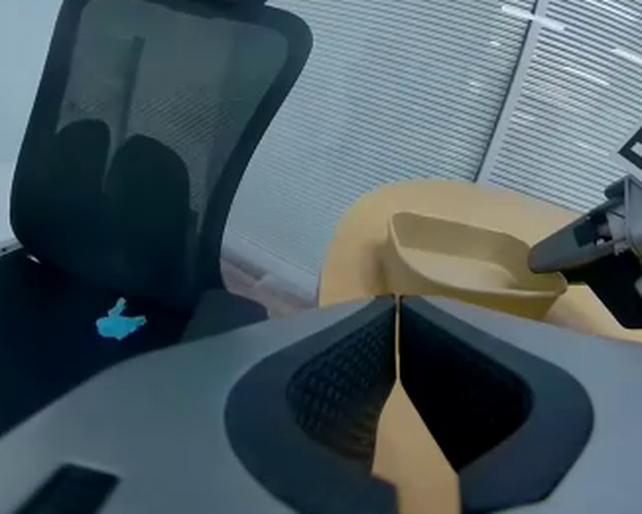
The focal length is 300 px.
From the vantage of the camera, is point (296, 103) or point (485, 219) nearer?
point (485, 219)

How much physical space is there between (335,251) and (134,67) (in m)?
0.500

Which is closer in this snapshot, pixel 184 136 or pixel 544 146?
pixel 184 136

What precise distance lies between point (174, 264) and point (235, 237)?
3.249ft

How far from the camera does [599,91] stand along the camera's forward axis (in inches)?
22.59

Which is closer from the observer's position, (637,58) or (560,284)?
(560,284)

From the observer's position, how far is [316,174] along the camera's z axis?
118.2 cm

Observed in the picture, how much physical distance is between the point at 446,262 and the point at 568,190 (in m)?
0.862

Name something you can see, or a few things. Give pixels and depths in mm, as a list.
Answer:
- container [465, 249]: 299 mm

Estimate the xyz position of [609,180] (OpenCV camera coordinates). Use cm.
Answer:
(95.5, -18.8, 68.4)

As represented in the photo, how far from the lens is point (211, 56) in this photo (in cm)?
44.5

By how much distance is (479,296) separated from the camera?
20.1 centimetres

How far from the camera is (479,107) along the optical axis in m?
0.788

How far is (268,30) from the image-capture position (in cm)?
43.0

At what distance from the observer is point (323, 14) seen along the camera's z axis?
0.885 m

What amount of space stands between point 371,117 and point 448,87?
0.986ft

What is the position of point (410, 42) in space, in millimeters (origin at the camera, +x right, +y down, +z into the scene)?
(279, -718, 793)

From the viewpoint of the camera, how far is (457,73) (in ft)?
2.528
